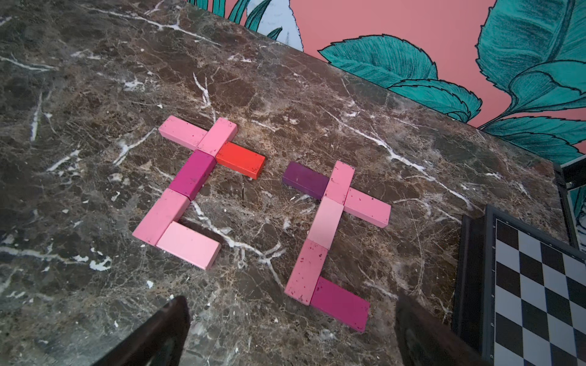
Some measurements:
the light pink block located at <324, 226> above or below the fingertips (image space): above
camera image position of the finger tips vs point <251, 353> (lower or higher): higher
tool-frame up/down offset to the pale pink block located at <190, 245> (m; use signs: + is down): 0.07
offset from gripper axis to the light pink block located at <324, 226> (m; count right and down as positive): (0.04, 0.07)
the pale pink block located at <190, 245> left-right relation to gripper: left
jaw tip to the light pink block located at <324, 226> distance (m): 0.17
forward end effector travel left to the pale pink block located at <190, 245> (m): 0.11
